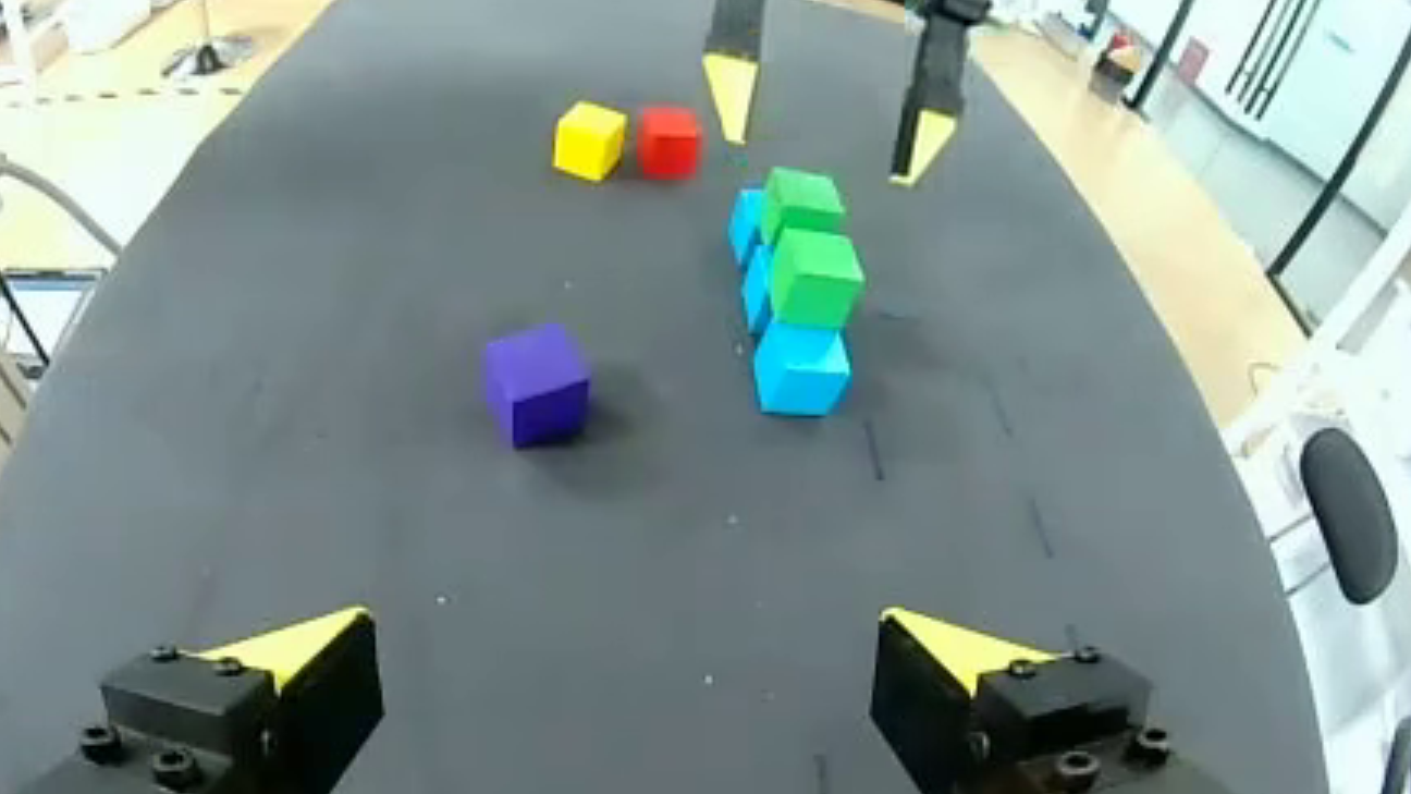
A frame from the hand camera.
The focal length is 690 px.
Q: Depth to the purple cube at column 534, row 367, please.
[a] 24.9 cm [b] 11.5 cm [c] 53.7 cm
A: [a] 24.9 cm
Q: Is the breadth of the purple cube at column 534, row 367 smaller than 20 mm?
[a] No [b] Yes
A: [a] No
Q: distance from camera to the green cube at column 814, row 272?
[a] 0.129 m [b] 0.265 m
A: [b] 0.265 m
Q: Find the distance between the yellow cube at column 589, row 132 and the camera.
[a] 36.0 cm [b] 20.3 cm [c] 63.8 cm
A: [a] 36.0 cm
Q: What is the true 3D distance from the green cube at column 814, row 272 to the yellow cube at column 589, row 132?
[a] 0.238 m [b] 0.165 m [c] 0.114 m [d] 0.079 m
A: [b] 0.165 m
